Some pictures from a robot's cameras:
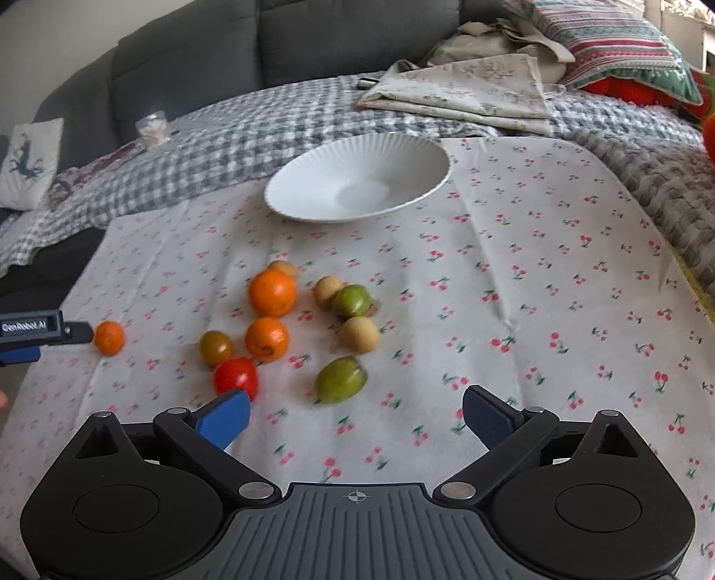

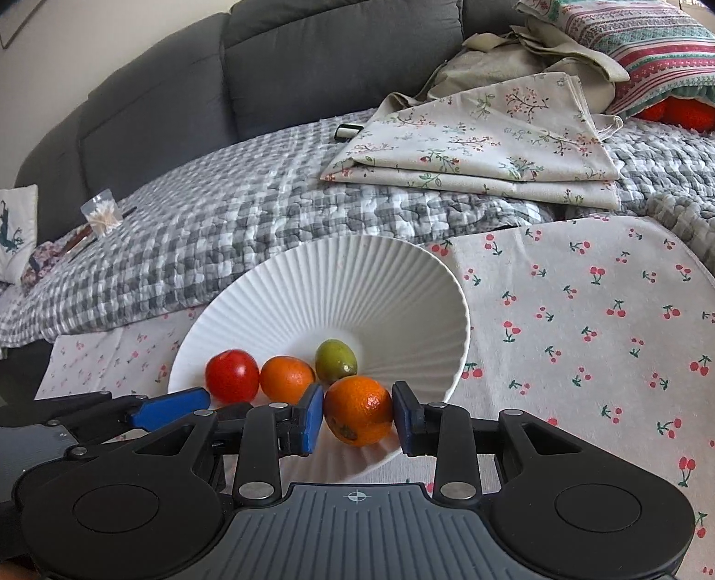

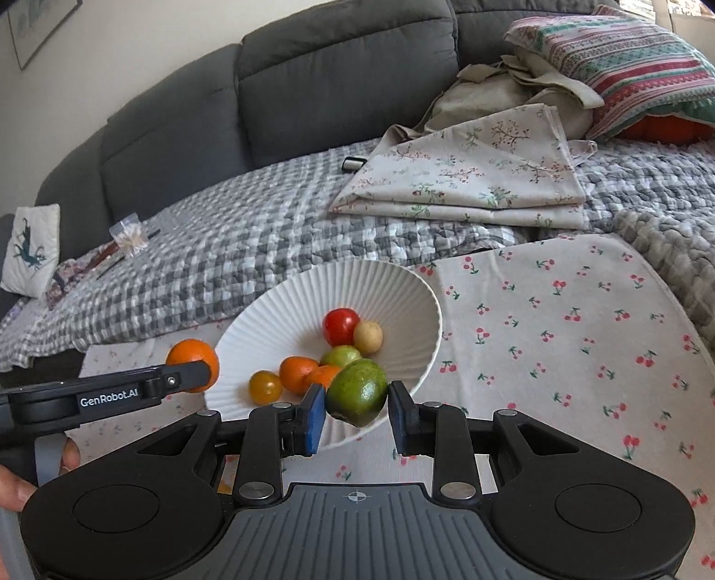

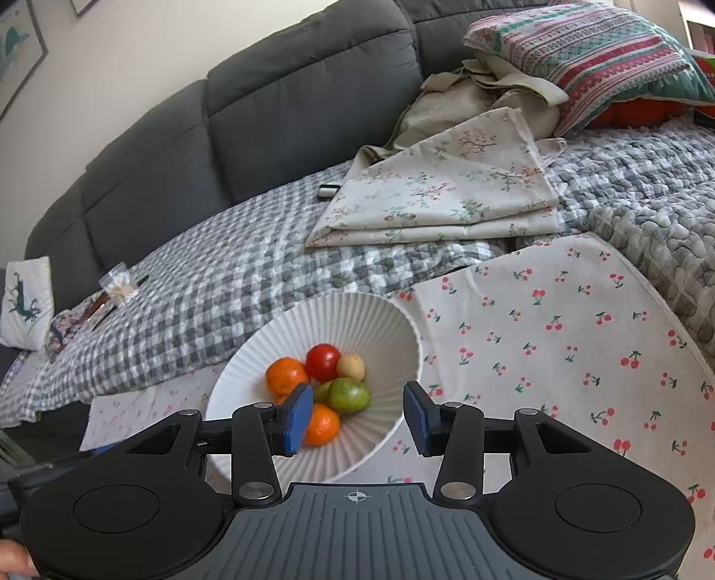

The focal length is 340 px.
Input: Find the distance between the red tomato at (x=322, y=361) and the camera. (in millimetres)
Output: Measured from the camera, the red tomato at (x=322, y=361) is 304 mm away.
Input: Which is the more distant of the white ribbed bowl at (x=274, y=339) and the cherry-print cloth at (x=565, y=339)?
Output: When the white ribbed bowl at (x=274, y=339) and the cherry-print cloth at (x=565, y=339) are compared by camera distance, the farther is the white ribbed bowl.
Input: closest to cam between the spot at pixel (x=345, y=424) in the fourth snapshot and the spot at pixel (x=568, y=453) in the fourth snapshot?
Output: Of the spot at pixel (x=568, y=453) in the fourth snapshot and the spot at pixel (x=345, y=424) in the fourth snapshot, the one nearer the lens is the spot at pixel (x=568, y=453) in the fourth snapshot.
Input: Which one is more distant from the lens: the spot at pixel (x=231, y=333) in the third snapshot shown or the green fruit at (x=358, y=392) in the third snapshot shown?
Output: Between the spot at pixel (x=231, y=333) in the third snapshot shown and the green fruit at (x=358, y=392) in the third snapshot shown, the more distant from the lens is the spot at pixel (x=231, y=333) in the third snapshot shown.
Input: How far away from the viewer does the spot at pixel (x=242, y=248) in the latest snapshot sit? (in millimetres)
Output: Looking through the camera, the spot at pixel (x=242, y=248) in the latest snapshot is about 532 mm away.
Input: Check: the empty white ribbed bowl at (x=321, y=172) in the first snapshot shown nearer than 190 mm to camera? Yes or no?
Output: No.
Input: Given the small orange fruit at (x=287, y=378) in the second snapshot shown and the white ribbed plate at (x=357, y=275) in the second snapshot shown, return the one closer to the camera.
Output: Looking at the small orange fruit at (x=287, y=378) in the second snapshot shown and the white ribbed plate at (x=357, y=275) in the second snapshot shown, what sits nearer the lens is the small orange fruit.
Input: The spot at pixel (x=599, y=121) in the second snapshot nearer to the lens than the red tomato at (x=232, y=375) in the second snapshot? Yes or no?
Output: No.
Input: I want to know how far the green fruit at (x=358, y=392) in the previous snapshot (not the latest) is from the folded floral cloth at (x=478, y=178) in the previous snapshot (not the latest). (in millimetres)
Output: The distance from the green fruit at (x=358, y=392) in the previous snapshot (not the latest) to the folded floral cloth at (x=478, y=178) in the previous snapshot (not the latest) is 369 mm.
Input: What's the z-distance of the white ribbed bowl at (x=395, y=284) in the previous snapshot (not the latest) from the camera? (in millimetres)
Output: The camera's distance to the white ribbed bowl at (x=395, y=284) in the previous snapshot (not the latest) comes out to 319 mm.
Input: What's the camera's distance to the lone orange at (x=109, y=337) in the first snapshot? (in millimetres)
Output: The lone orange at (x=109, y=337) in the first snapshot appears at a camera distance of 290 mm.
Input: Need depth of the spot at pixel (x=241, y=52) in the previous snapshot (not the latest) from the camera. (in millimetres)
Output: The spot at pixel (x=241, y=52) in the previous snapshot (not the latest) has a depth from the camera of 805 mm.
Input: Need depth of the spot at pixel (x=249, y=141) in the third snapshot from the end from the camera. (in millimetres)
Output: The estimated depth of the spot at pixel (x=249, y=141) in the third snapshot from the end from the camera is 709 mm.
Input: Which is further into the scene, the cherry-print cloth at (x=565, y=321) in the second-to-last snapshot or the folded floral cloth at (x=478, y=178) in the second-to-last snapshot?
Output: Seen from the camera, of the cherry-print cloth at (x=565, y=321) in the second-to-last snapshot and the folded floral cloth at (x=478, y=178) in the second-to-last snapshot the further one is the folded floral cloth.
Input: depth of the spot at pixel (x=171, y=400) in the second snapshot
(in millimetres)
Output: The image puts the spot at pixel (x=171, y=400) in the second snapshot at a depth of 175 mm.
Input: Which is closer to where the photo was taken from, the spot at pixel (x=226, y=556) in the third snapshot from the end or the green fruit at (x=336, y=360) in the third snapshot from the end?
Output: Comparing the spot at pixel (x=226, y=556) in the third snapshot from the end with the green fruit at (x=336, y=360) in the third snapshot from the end, the nearer to the camera is the spot at pixel (x=226, y=556) in the third snapshot from the end.
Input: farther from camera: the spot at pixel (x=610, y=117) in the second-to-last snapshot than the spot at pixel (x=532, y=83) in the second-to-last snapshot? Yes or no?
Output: No.
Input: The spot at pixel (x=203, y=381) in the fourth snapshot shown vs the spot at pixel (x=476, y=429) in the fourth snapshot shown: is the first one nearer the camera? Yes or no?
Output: No.
